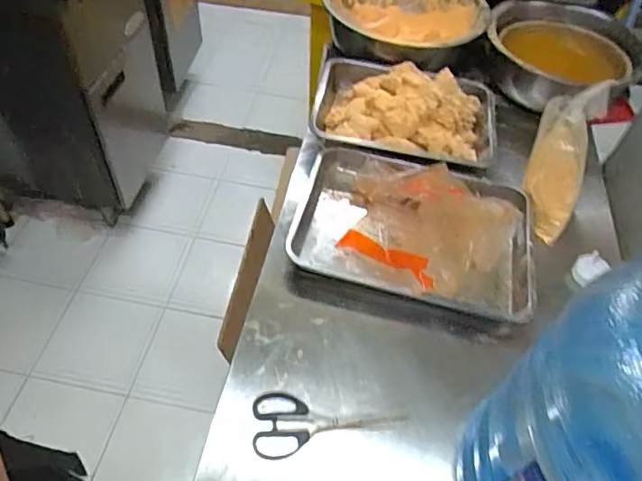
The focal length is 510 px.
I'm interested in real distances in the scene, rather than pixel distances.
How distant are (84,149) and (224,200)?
1.578ft

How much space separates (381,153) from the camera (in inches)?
37.08

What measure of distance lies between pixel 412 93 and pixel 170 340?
1.034 m

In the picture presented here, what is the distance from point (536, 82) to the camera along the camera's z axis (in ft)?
3.615

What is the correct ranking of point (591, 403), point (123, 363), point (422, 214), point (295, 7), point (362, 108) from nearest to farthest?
point (591, 403), point (422, 214), point (362, 108), point (123, 363), point (295, 7)

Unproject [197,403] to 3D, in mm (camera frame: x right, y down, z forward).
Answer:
(-350, 459, 1450)

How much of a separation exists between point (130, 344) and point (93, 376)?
130 millimetres

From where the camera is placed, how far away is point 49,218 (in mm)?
1686

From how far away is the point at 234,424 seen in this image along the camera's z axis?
25.67 inches

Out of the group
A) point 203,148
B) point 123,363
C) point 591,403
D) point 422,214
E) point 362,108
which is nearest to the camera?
point 591,403

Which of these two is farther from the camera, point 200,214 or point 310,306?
point 200,214

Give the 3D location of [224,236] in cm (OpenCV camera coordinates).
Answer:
(-32.8, -1.4, 174.1)

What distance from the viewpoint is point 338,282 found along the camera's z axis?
2.639 ft

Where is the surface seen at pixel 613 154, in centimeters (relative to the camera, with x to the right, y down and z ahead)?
(121.4, -35.7, 213.4)

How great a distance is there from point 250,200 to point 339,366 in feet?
3.951

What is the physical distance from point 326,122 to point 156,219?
0.956 metres

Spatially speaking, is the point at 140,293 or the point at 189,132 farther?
the point at 189,132

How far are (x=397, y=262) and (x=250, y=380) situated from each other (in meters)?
0.273

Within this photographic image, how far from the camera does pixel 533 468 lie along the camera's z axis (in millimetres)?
464

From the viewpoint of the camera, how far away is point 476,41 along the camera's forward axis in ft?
3.901

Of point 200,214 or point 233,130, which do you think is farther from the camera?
point 233,130

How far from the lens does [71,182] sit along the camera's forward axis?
5.429ft

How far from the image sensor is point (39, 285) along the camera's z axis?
1.599 m
